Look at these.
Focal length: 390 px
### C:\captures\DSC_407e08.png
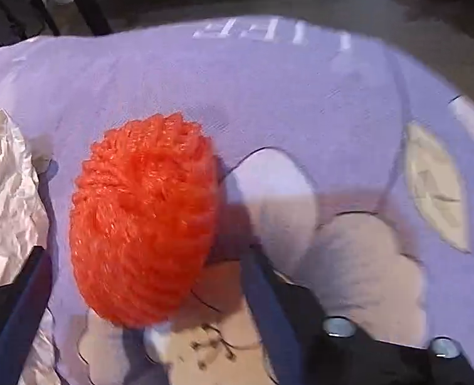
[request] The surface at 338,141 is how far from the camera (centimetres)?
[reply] 16.5cm
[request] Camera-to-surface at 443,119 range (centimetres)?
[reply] 16.0cm
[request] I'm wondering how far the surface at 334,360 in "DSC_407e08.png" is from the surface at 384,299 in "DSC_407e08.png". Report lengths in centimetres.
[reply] 6.0cm
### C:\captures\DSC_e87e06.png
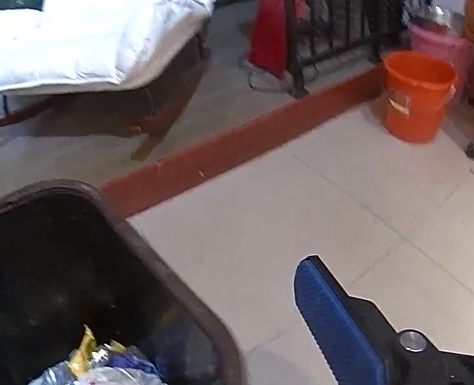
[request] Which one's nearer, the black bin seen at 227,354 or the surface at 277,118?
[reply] The black bin seen at 227,354
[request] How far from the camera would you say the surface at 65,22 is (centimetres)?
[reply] 124.4cm
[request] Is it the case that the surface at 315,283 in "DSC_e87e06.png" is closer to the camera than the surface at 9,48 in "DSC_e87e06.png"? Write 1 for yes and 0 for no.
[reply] 1
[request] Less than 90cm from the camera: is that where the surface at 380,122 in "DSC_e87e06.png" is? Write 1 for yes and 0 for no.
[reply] 0
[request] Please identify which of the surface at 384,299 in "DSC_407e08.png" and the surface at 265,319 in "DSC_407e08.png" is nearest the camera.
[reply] The surface at 265,319 in "DSC_407e08.png"
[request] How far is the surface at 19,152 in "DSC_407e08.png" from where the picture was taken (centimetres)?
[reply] 17.7cm
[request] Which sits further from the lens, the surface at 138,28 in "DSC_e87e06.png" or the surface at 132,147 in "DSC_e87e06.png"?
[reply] The surface at 132,147 in "DSC_e87e06.png"
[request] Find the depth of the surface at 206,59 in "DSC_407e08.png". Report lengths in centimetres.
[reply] 21.3cm
